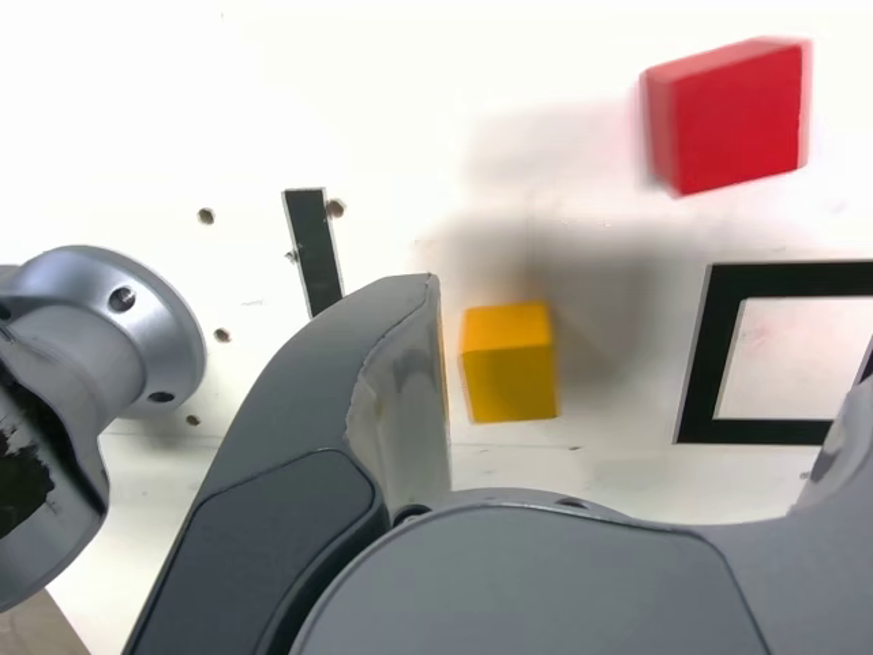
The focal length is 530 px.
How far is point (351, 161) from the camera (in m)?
0.231
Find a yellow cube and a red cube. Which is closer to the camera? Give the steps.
Yellow cube: at (508, 341), depth ≈ 22.8 cm
Red cube: at (726, 112), depth ≈ 16.9 cm
Compare the depths: 16.9 < 22.8
Answer: red cube
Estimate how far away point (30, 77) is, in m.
0.229
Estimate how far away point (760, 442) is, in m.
0.281
